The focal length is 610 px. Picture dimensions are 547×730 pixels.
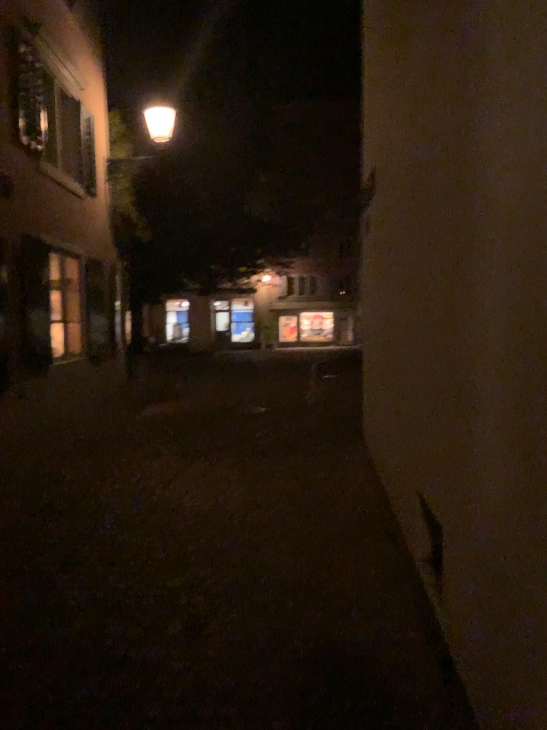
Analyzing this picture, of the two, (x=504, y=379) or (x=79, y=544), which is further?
(x=79, y=544)

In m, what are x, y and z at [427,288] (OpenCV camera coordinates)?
(0.65, -0.29, 2.57)

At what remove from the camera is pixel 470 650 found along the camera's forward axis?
5.98ft

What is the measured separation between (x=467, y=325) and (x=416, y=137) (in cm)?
114

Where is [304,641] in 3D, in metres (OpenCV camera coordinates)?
(0.15, 1.31, 2.81)

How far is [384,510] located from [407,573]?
2.97 ft

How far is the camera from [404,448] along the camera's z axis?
10.3ft

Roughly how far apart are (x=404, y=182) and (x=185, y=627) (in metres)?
2.43

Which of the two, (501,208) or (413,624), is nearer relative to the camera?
(501,208)

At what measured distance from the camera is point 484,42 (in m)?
1.73

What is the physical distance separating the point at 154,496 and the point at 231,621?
6.97ft

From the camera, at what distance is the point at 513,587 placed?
63.1 inches

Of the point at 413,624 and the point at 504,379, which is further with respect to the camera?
the point at 413,624

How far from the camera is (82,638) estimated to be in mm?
2936

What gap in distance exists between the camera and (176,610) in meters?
3.15

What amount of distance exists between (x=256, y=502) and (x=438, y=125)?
3.29 meters

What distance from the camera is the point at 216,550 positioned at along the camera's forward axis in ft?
12.7

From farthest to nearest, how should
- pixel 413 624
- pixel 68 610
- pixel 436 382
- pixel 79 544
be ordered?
pixel 79 544 → pixel 68 610 → pixel 413 624 → pixel 436 382

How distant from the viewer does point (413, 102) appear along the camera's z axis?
2768 millimetres

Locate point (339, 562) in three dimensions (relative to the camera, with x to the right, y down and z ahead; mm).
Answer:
(396, 1215, 3633)

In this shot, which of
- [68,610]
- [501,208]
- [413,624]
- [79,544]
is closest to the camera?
[501,208]

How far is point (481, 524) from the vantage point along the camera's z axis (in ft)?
5.97

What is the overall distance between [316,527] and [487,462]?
2566 millimetres
